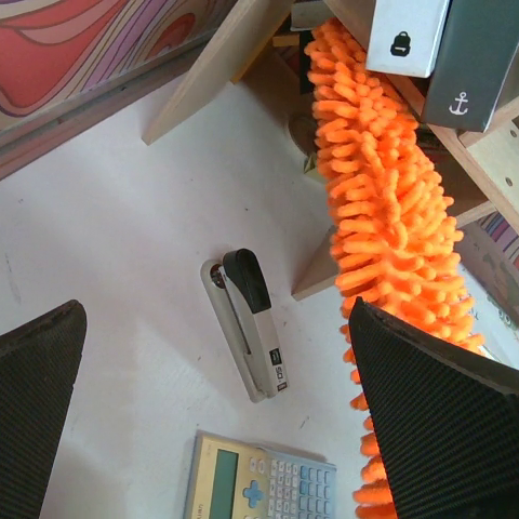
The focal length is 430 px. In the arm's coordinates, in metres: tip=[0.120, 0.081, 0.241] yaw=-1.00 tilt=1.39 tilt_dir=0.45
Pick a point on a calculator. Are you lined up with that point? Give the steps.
Calculator: at (239, 480)
Going straight down, the gripper lands at: (51, 400)
Offset right in the image: about 0.164 m
Offset up in the image: about -0.057 m
Image right, in the arm's axes = (cos(yaw), sin(yaw)) = (cos(-1.00), sin(-1.00)) = (0.540, -0.841)
Image up, in the arm's axes = (-sin(yaw), cos(yaw)) = (0.841, 0.540)
Move = offset right * image right + offset up * image up = 0.164 * (0.540, -0.841) + (-0.057) * (0.841, 0.540) = (0.041, -0.169) m
Goal = tip + move = (0.120, 0.081) + (0.041, -0.169) = (0.161, -0.088) m
Length of the move = sqrt(0.041^2 + (-0.169)^2) = 0.174 m
Lined up (within 0.02 m)? 0.174 >= 0.02, so no
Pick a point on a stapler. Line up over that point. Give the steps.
Stapler: at (233, 280)
Going straight down, the gripper lands at: (51, 400)
Offset right in the image: about 0.141 m
Offset up in the image: about 0.118 m
Image right, in the arm's axes = (cos(yaw), sin(yaw)) = (cos(-1.00), sin(-1.00)) = (0.540, -0.841)
Image up, in the arm's axes = (-sin(yaw), cos(yaw)) = (0.841, 0.540)
Move = offset right * image right + offset up * image up = 0.141 * (0.540, -0.841) + 0.118 * (0.841, 0.540) = (0.175, -0.055) m
Goal = tip + move = (0.120, 0.081) + (0.175, -0.055) = (0.295, 0.026) m
Length of the move = sqrt(0.175^2 + (-0.055)^2) = 0.183 m
Already lined up (within 0.02 m)? 0.183 >= 0.02, so no
